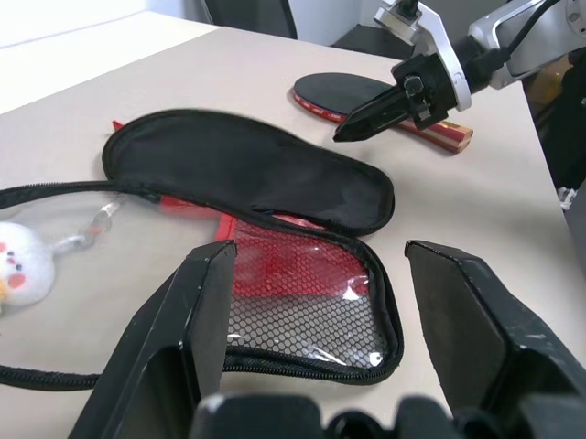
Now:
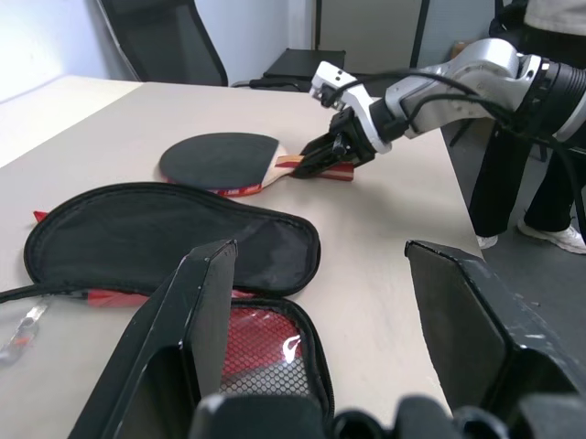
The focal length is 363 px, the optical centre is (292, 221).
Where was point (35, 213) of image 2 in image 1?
[113, 122]
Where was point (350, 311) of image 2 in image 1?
hidden
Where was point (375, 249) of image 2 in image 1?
[452, 209]
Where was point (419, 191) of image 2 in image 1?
[503, 162]
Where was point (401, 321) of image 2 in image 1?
hidden
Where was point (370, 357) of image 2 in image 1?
hidden
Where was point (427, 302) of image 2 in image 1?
on the gripper
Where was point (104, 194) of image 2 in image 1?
[180, 115]
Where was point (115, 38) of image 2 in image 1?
out of view
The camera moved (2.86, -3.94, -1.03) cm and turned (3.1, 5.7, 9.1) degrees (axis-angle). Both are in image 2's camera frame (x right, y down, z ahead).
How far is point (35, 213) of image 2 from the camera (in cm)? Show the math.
Match in image 1: (113, 122)
Lens distortion: small
Without the rotation = (113, 122) rotated by (-3.1, -5.7, -9.1) degrees = (55, 171)
Disparity in y = 171 - 213 = -42 px
Pixels from centre = 171 - 221 = -50 px
Depth = (focal length · move down - pixels from centre · move ahead) / disparity = (363 · (-3.94) - (-50) · (-1.03)) / (-42) = (-1430.22 - 51.5) / (-42) = -1481.72 / (-42) = 35.3 cm
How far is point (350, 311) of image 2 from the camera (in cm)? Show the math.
Match in image 1: hidden, so can't triangulate
Estimated depth ≈ 28.0 cm
